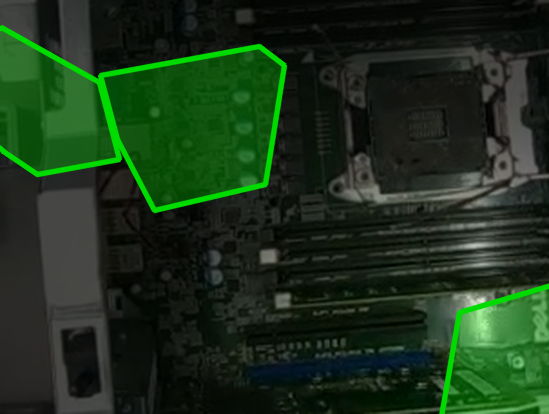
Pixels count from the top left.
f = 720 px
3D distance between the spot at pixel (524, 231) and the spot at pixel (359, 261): 3.3 inches
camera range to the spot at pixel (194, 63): 13.9 inches
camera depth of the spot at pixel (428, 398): 12.4 inches
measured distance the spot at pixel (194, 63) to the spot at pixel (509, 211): 6.9 inches
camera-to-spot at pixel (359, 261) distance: 14.4 inches
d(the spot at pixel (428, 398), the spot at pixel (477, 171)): 4.7 inches
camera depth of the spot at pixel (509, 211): 14.8 inches
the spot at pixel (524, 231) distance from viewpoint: 14.8 inches
